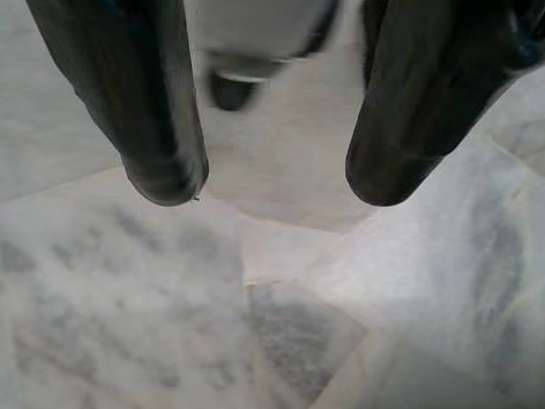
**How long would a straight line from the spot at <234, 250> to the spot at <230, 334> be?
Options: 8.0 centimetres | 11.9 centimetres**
11.9 centimetres

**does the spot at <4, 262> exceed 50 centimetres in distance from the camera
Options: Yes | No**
Yes

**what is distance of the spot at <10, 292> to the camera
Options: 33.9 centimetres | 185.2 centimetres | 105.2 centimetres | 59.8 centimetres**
59.8 centimetres

